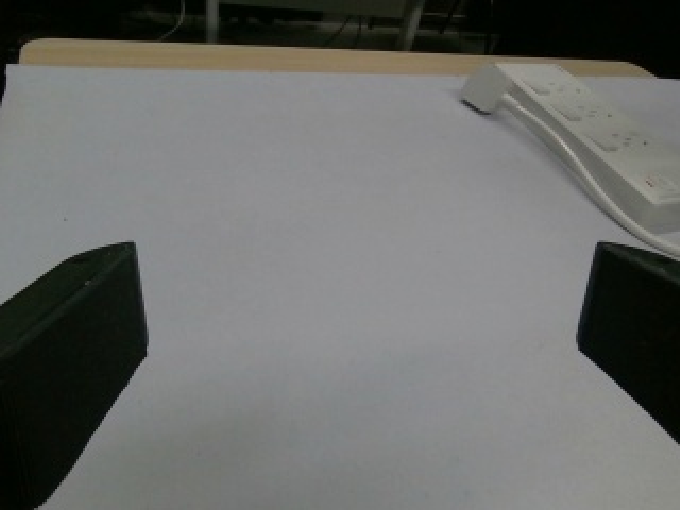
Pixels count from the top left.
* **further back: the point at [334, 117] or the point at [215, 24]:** point at [215, 24]
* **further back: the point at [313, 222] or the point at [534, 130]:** point at [534, 130]
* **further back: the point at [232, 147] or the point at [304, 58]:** point at [304, 58]
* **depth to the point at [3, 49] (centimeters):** 132
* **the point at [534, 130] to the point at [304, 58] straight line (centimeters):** 24
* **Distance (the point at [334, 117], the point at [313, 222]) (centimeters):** 13
